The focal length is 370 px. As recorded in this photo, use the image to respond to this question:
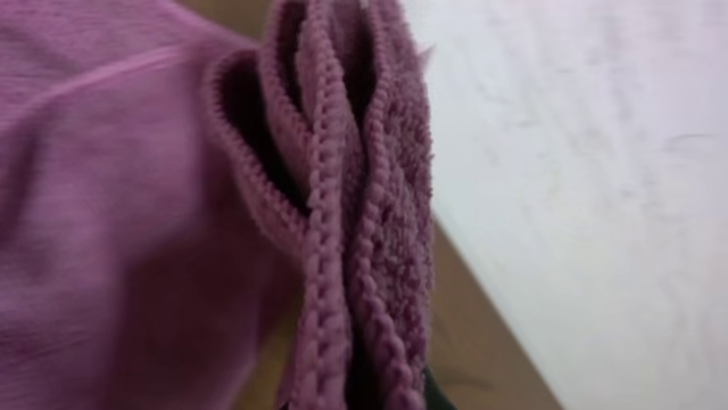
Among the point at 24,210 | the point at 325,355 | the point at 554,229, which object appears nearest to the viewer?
the point at 325,355

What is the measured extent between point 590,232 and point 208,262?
28.5 centimetres

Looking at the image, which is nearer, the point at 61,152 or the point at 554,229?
the point at 61,152

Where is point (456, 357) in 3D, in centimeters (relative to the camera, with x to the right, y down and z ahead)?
(8.2, 13.9, 33.7)

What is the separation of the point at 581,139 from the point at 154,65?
250 mm

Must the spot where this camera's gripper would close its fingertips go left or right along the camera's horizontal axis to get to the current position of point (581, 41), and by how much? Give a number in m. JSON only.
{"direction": "right", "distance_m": 0.122}

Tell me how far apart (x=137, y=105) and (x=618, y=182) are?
0.290 metres

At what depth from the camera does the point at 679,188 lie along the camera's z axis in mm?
240

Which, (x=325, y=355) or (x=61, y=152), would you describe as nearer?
(x=325, y=355)

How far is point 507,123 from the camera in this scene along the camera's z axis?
0.260 metres

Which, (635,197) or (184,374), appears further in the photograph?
(635,197)

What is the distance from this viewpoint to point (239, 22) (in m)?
0.193

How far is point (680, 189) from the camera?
0.240 meters

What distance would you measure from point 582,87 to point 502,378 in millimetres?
312

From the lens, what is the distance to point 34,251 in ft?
0.415

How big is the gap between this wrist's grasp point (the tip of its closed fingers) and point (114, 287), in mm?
102

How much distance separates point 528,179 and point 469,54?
0.109m

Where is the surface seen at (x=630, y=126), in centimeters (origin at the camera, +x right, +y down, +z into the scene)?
(16.3, -4.8, 22.6)

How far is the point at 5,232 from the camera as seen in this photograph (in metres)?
0.122

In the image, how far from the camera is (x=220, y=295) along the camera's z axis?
0.159 meters

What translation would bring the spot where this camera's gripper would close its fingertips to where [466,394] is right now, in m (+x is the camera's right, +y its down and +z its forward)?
(0.095, 0.144, 0.251)

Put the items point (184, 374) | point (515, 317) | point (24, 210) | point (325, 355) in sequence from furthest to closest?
point (515, 317)
point (184, 374)
point (24, 210)
point (325, 355)

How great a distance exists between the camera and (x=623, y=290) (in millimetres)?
327

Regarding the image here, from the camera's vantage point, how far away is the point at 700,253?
10.53 inches

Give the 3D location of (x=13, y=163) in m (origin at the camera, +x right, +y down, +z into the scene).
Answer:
(-0.119, -0.014, 0.123)

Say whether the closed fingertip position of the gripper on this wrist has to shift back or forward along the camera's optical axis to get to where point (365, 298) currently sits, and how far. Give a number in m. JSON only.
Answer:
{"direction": "back", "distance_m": 0.026}

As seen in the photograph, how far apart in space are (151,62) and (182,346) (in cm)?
11.7
